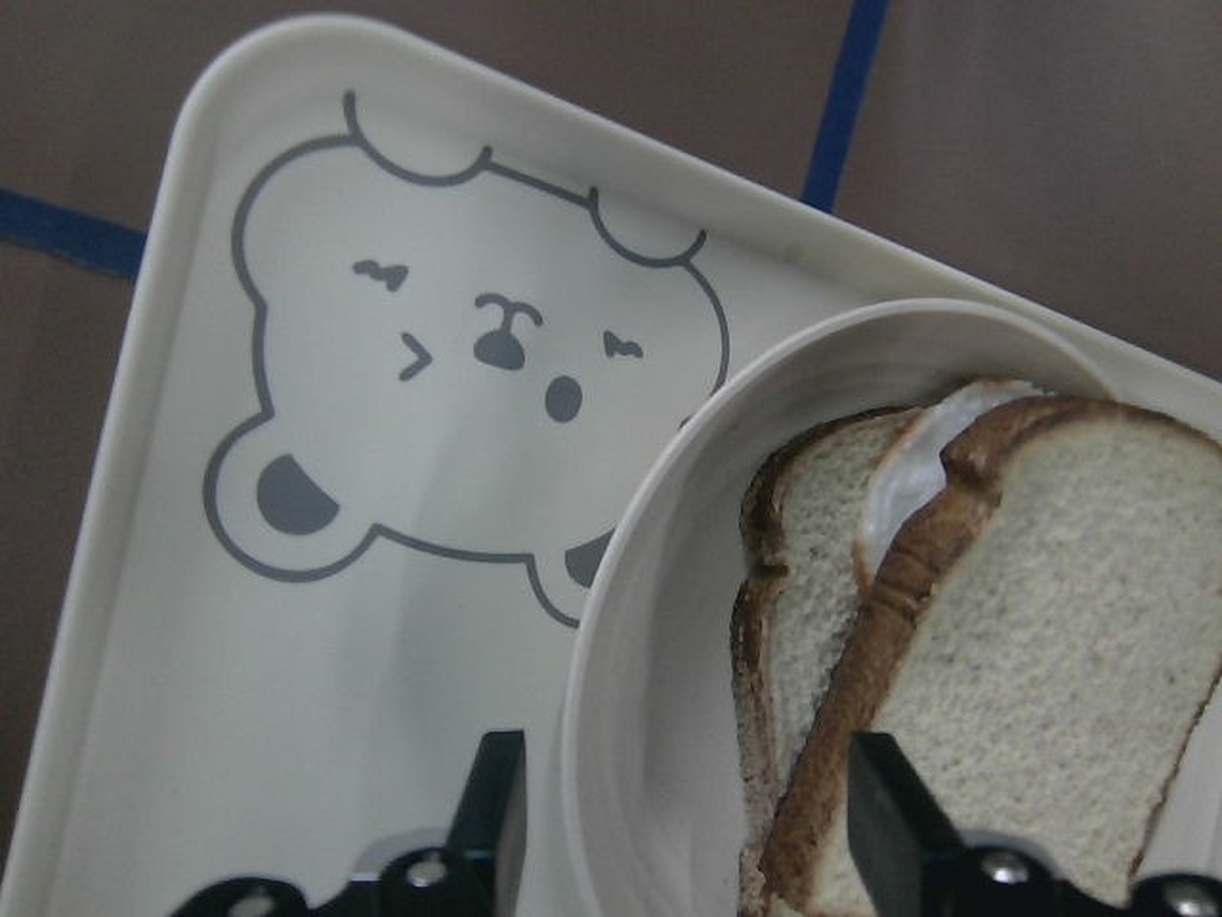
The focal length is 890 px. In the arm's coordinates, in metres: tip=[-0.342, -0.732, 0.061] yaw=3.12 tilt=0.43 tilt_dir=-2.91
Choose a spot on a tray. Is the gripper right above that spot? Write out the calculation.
Tray: at (440, 300)
Where the gripper would land: (573, 702)
Error right in the image ≈ -0.031 m
Error up in the image ≈ 0.093 m
Image right, in the arm's axes = (cos(yaw), sin(yaw)) = (cos(3.12), sin(3.12)) = (-1.000, 0.022)
Image up, in the arm's axes = (-sin(yaw), cos(yaw)) = (-0.022, -1.000)
Move = error right · image right + error up · image up = -0.031 · (-1.000, 0.022) + 0.093 · (-0.022, -1.000) = (0.029, -0.094) m
Target = tip + move = (-0.342, -0.732) + (0.029, -0.094) = (-0.313, -0.826) m
Distance to move = √(0.029² + (-0.094)²) = 0.098 m
Lined up (within 0.02 m)? 0.098 ≥ 0.02, so no
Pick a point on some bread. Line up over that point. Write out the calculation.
Bread: at (1033, 644)
Where the gripper would land: (573, 702)
Error right in the image ≈ 0.103 m
Error up in the image ≈ 0.011 m
Image right, in the arm's axes = (cos(yaw), sin(yaw)) = (cos(3.12), sin(3.12)) = (-1.000, 0.022)
Image up, in the arm's axes = (-sin(yaw), cos(yaw)) = (-0.022, -1.000)
Move = error right · image right + error up · image up = 0.103 · (-1.000, 0.022) + 0.011 · (-0.022, -1.000) = (-0.103, -0.009) m
Target = tip + move = (-0.342, -0.732) + (-0.103, -0.009) = (-0.445, -0.741) m
Distance to move = √((-0.103)² + (-0.009)²) = 0.103 m
Lined up to begin with (within 0.02 m)? 0.103 ≥ 0.02, so no
